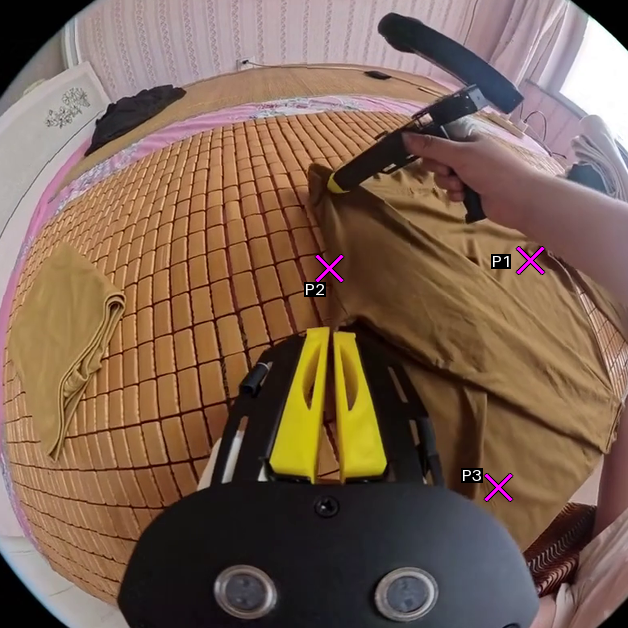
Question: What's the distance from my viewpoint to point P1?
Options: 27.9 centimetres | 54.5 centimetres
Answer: 27.9 centimetres

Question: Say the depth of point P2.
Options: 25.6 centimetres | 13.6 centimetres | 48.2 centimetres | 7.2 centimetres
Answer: 25.6 centimetres

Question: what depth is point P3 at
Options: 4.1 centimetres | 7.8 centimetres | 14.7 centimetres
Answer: 14.7 centimetres

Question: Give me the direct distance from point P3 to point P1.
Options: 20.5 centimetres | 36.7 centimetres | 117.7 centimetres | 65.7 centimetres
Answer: 36.7 centimetres

